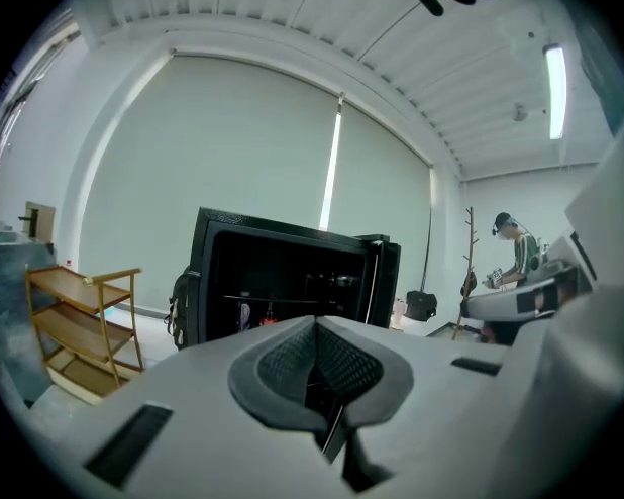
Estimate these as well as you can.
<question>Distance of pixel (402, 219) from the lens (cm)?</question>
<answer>159.6 centimeters.</answer>
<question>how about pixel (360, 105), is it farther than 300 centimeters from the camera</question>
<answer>no</answer>
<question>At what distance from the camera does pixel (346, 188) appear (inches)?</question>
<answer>Close to 48.5 inches.</answer>
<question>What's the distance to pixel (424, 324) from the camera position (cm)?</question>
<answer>153.2 centimeters.</answer>
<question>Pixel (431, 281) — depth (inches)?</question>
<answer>I'd say 72.5 inches.</answer>
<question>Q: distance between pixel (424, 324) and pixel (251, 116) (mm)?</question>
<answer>They're about 2748 millimeters apart.</answer>
